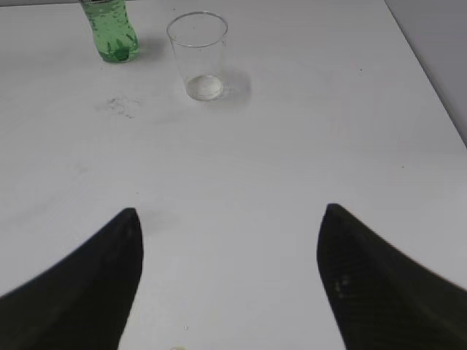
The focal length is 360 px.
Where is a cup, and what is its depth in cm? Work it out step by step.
Location: (197, 33)
Edges: (177, 63), (222, 49)
Size in pixels = sqrt((222 - 177)^2 + (63 - 49)^2) = 47 px
True size: about 5.8 cm
Depth = focal length * true size / size in pixels = 360 * 5.8 / 47 = 44.4 cm
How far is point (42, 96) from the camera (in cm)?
48.9
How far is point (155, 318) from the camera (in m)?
0.318
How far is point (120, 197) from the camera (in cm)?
39.2
